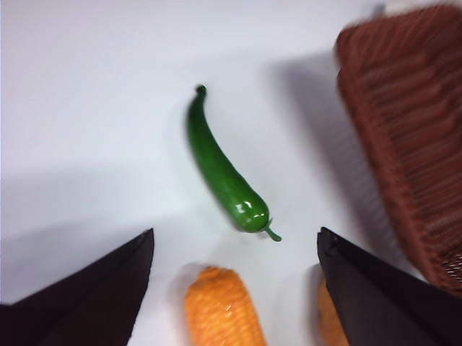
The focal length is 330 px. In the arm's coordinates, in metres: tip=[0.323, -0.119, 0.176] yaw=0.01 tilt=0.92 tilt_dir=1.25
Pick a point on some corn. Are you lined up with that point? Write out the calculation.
Corn: pixel (220, 311)
Where the gripper would land if lowered straight down: (158, 293)
Gap right in the picture ~ 0.032 m
Gap up in the picture ~ -0.016 m
Picture right, in the arm's axes = (cos(yaw), sin(yaw)) = (cos(0.01), sin(0.01)) = (1.000, 0.010)
Picture up, in the arm's axes = (-sin(yaw), cos(yaw)) = (-0.010, 1.000)
Move = gap right * picture right + gap up * picture up = 0.032 * (1.000, 0.010) + (-0.016) * (-0.010, 1.000) = (0.032, -0.016) m
New position = tip + move = (0.323, -0.119) + (0.032, -0.016) = (0.355, -0.135) m
Length of the move = sqrt(0.032**2 + (-0.016)**2) = 0.036 m
Lined up (within 0.02 m)? 0.036 >= 0.02, so no
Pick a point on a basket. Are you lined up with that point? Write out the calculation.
Basket: pixel (411, 138)
Where the gripper would land if lowered straight down: (158, 293)
Gap right in the picture ~ 0.253 m
Gap up in the picture ~ 0.171 m
Picture right, in the arm's axes = (cos(yaw), sin(yaw)) = (cos(0.01), sin(0.01)) = (1.000, 0.010)
Picture up, in the arm's axes = (-sin(yaw), cos(yaw)) = (-0.010, 1.000)
Move = gap right * picture right + gap up * picture up = 0.253 * (1.000, 0.010) + 0.171 * (-0.010, 1.000) = (0.251, 0.174) m
New position = tip + move = (0.323, -0.119) + (0.251, 0.174) = (0.574, 0.055) m
Length of the move = sqrt(0.251**2 + 0.174**2) = 0.305 m
Lined up (within 0.02 m)? 0.305 >= 0.02, so no
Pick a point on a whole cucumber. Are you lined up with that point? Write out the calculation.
Whole cucumber: pixel (225, 174)
Where the gripper would land if lowered straight down: (158, 293)
Gap right in the picture ~ 0.042 m
Gap up in the picture ~ 0.099 m
Picture right, in the arm's axes = (cos(yaw), sin(yaw)) = (cos(0.01), sin(0.01)) = (1.000, 0.010)
Picture up, in the arm's axes = (-sin(yaw), cos(yaw)) = (-0.010, 1.000)
Move = gap right * picture right + gap up * picture up = 0.042 * (1.000, 0.010) + 0.099 * (-0.010, 1.000) = (0.041, 0.099) m
New position = tip + move = (0.323, -0.119) + (0.041, 0.099) = (0.364, -0.020) m
Length of the move = sqrt(0.041**2 + 0.099**2) = 0.107 m
Lined up (within 0.02 m)? 0.107 >= 0.02, so no
